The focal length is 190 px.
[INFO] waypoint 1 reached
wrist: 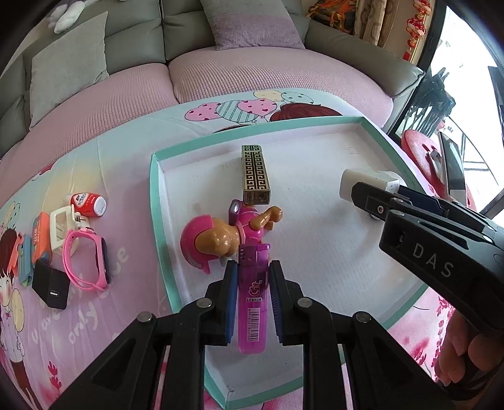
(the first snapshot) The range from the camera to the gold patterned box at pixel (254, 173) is 158 millimetres.
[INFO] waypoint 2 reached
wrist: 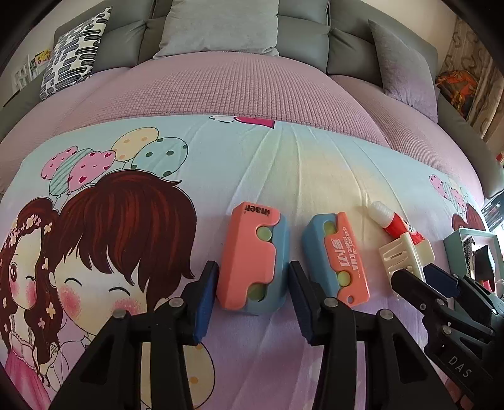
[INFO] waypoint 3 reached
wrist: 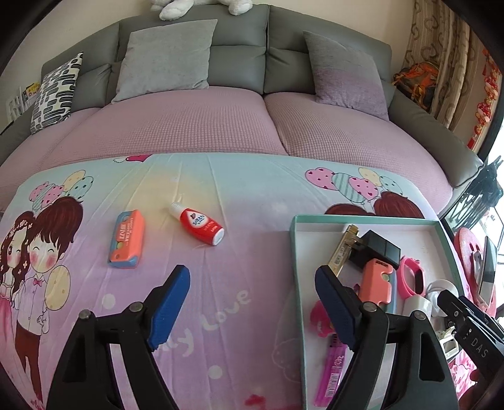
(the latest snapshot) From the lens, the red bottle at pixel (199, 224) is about 207 millimetres away.
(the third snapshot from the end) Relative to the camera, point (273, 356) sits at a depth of 121 millimetres.
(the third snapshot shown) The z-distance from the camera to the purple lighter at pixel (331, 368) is 127 millimetres.
